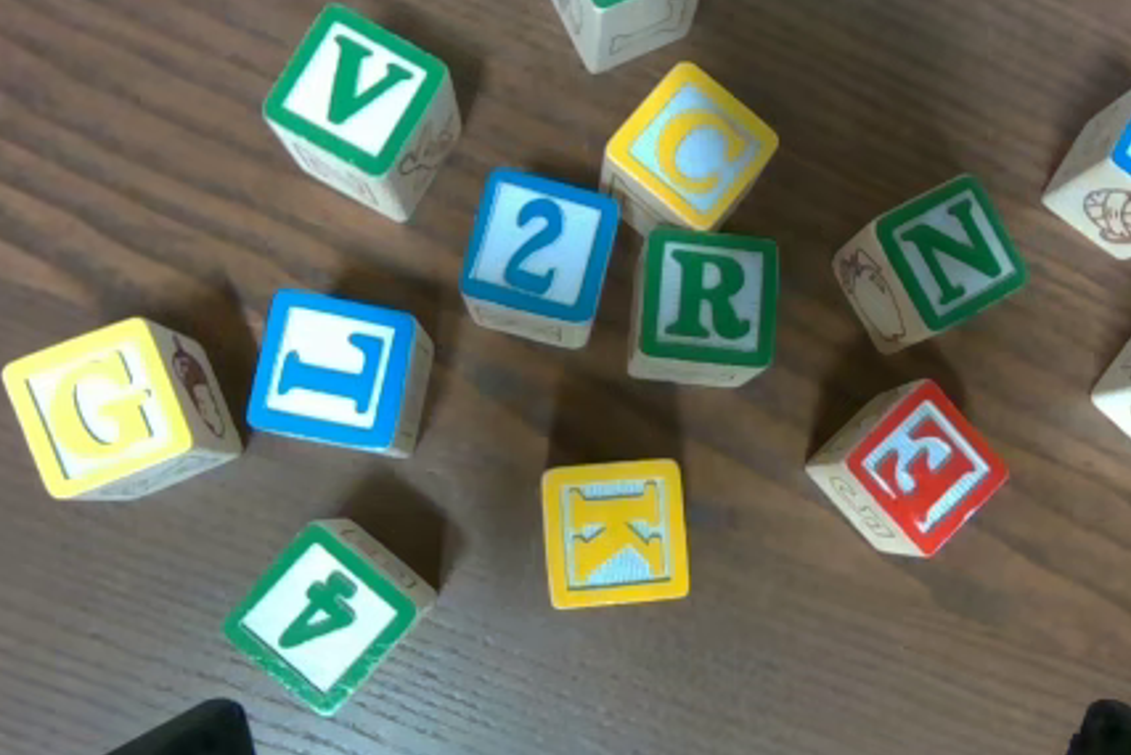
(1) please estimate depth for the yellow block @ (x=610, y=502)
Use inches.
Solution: Approximately 7.3 inches
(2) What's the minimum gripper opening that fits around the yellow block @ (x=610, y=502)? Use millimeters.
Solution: Approximately 30 millimeters
